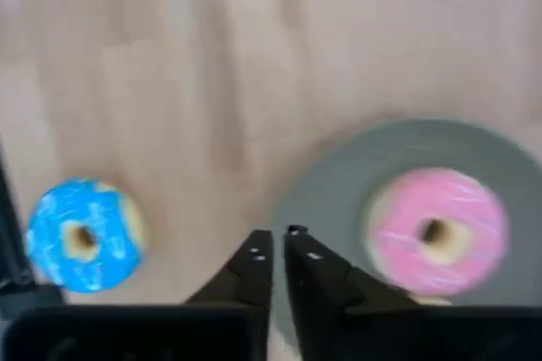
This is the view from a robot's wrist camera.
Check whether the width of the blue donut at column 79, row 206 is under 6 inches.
yes
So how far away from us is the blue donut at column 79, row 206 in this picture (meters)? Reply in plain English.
The distance from the camera to the blue donut at column 79, row 206 is 0.22 meters.
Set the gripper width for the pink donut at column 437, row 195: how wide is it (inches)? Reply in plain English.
The span of the pink donut at column 437, row 195 from edge to edge is 3 inches.
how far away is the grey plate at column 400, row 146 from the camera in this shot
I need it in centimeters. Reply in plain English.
The grey plate at column 400, row 146 has a depth from the camera of 22 centimeters.
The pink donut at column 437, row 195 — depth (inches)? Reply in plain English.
The pink donut at column 437, row 195 appears at a camera distance of 7 inches.
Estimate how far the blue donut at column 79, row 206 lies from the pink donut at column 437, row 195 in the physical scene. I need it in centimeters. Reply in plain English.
The 3D distance between the pink donut at column 437, row 195 and the blue donut at column 79, row 206 comes to 22 centimeters.
